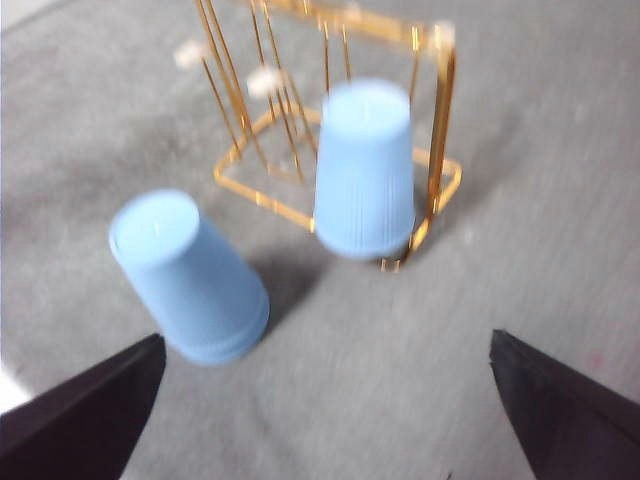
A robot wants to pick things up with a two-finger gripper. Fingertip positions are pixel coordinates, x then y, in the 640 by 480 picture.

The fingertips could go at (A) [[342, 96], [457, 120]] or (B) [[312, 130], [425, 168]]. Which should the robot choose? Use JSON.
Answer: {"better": "B", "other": "slips"}

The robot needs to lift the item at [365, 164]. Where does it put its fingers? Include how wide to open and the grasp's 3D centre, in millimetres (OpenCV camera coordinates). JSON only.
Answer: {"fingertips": [[303, 164], [427, 148]], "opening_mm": 83, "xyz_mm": [24, -55, 301]}

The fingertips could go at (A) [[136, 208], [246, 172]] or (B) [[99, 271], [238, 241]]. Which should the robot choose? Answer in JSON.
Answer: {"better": "B", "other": "misses"}

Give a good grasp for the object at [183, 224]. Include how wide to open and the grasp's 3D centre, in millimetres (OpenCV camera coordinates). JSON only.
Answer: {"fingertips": [[108, 271], [230, 234]], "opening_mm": 77, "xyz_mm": [-97, 9, 277]}

